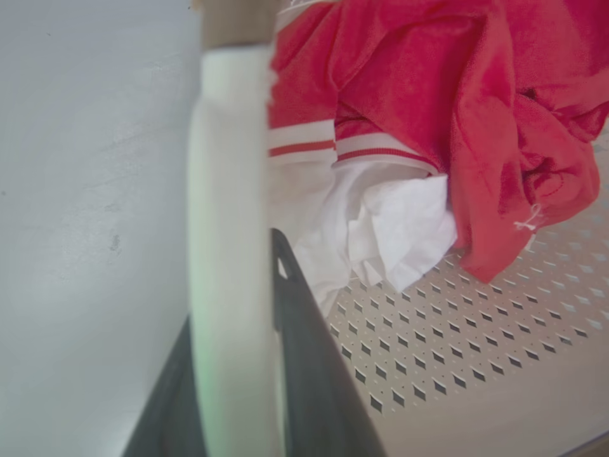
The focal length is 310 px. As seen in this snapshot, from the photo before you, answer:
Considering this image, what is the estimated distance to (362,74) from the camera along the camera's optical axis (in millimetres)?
164

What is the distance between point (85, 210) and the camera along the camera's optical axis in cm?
28.9

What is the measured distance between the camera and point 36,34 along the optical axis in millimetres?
227

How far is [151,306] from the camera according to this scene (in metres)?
0.336

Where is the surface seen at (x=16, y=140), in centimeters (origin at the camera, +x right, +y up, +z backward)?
(-26.9, 8.2, -25.0)

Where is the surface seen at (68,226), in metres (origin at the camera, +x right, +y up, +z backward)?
(-0.245, 0.001, -0.291)

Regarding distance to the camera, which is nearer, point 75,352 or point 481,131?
point 481,131

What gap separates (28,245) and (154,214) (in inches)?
5.51

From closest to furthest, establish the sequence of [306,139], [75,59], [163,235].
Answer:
[306,139] → [75,59] → [163,235]

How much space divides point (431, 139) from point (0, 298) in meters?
0.446

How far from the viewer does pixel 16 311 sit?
1.027 ft

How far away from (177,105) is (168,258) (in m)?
0.162

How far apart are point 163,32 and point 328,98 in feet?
0.643

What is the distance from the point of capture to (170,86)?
265 millimetres

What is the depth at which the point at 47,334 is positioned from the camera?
0.335m

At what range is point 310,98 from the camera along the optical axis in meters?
0.157

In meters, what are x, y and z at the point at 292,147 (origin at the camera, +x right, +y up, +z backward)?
(-0.007, 0.042, -0.159)

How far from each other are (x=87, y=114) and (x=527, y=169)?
34.2cm

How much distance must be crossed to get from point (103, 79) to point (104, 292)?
230mm

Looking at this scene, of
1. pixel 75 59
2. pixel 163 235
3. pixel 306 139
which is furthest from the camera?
pixel 163 235

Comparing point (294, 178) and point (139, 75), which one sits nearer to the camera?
point (294, 178)

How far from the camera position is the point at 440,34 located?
0.155 m

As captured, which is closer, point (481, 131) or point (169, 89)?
point (481, 131)
